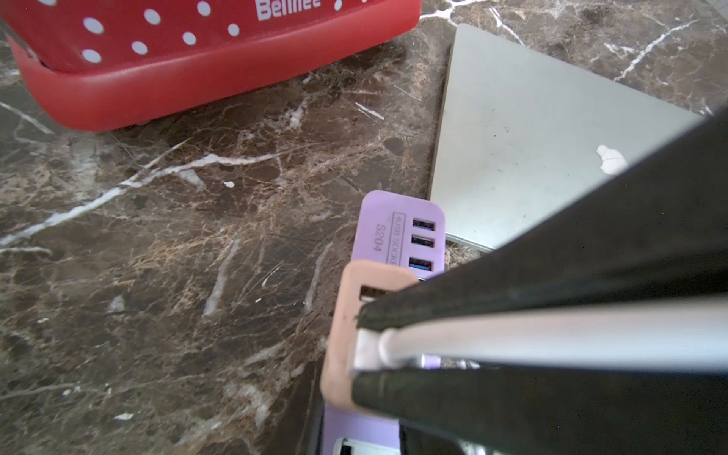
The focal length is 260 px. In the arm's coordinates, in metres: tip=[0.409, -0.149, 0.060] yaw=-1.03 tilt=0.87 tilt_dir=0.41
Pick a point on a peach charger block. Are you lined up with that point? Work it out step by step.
Peach charger block: pixel (342, 315)
Spot straight below the gripper: (360, 371)
Error right in the picture ≈ -0.010 m
Error up in the picture ≈ 0.016 m
Picture right, in the arm's axes = (cos(yaw), sin(yaw)) = (cos(-1.03), sin(-1.03)) = (0.515, -0.857)
Picture up, in the arm's axes = (-sin(yaw), cos(yaw)) = (0.857, 0.515)
Move = error right × picture right + error up × picture up = -0.010 × (0.515, -0.857) + 0.016 × (0.857, 0.515) = (0.009, 0.017) m
Goal = tip + move = (0.409, -0.149) + (0.009, 0.017) = (0.418, -0.132) m
Distance to move = √(0.009² + 0.017²) = 0.019 m
Lined up (within 0.02 m)? 0.019 < 0.02, so yes
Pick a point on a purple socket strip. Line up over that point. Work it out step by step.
Purple socket strip: pixel (397, 228)
Spot straight below the gripper: (360, 371)
Error right in the picture ≈ 0.022 m
Error up in the picture ≈ 0.062 m
Picture right, in the arm's axes = (cos(yaw), sin(yaw)) = (cos(-1.03), sin(-1.03)) = (0.515, -0.857)
Picture up, in the arm's axes = (-sin(yaw), cos(yaw)) = (0.857, 0.515)
Move = error right × picture right + error up × picture up = 0.022 × (0.515, -0.857) + 0.062 × (0.857, 0.515) = (0.064, 0.013) m
Goal = tip + move = (0.409, -0.149) + (0.064, 0.013) = (0.473, -0.136) m
Distance to move = √(0.064² + 0.013²) = 0.065 m
Already lined up (within 0.02 m)? 0.065 ≥ 0.02, so no
